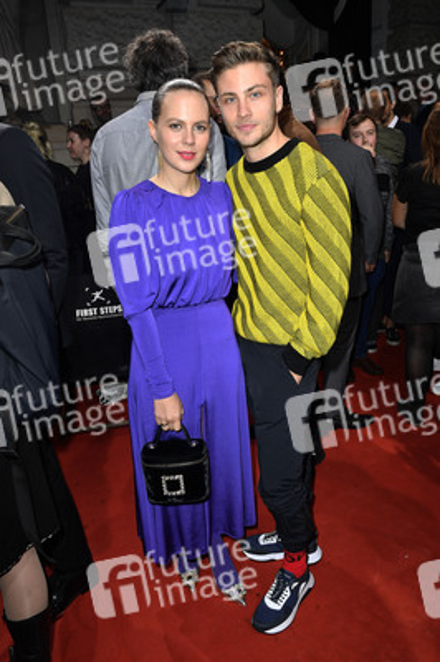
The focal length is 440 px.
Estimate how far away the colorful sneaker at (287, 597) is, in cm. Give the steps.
Edge pixels: (308, 568), (268, 635)
Physical size across the view ≈ 28.3 cm
Size in pixels = √((308 - 268)² + (635 - 568)²) = 78 px
Depth = focal length · physical size / size in pixels = 440 · 28.3 / 78 = 159.6 cm
